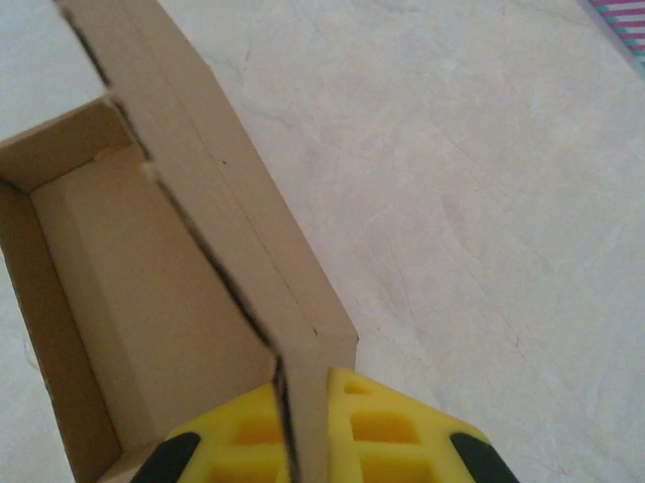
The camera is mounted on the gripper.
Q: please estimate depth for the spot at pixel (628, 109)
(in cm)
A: 28.9cm.
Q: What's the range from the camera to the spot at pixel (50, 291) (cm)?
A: 23.3cm.
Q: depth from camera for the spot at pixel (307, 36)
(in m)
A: 0.303m.
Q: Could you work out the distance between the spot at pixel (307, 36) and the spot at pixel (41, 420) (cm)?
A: 31.6cm.
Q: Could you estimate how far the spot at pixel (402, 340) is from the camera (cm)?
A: 24.7cm.
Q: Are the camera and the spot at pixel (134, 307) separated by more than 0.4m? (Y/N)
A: N.
